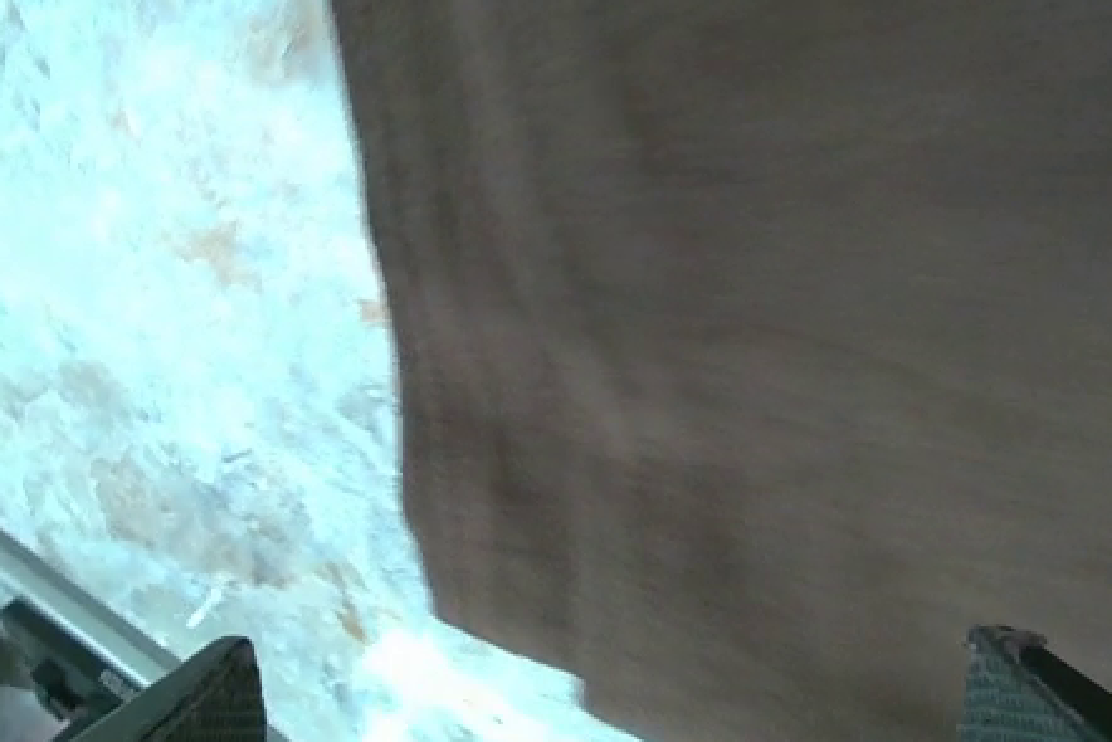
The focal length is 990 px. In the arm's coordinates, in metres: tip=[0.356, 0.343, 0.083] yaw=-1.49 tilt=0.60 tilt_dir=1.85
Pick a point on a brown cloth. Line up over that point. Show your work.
Brown cloth: pixel (911, 222)
Going straight down, the gripper lands at: (891, 324)
Error right in the image ≈ 0.000 m
Error up in the image ≈ 0.017 m
Image right, in the arm's axes = (cos(yaw), sin(yaw)) = (cos(-1.49), sin(-1.49)) = (0.081, -0.997)
Image up, in the arm's axes = (-sin(yaw), cos(yaw)) = (0.997, 0.081)
Move = error right × image right + error up × image up = 0.000 × (0.081, -0.997) + 0.017 × (0.997, 0.081) = (0.017, 0.001) m
Target = tip + move = (0.356, 0.343) + (0.017, 0.001) = (0.373, 0.344) m
Length of the move = √(0.017² + 0.001²) = 0.017 m
Lined up before the move (within 0.02 m)? 0.017 < 0.02, so yes
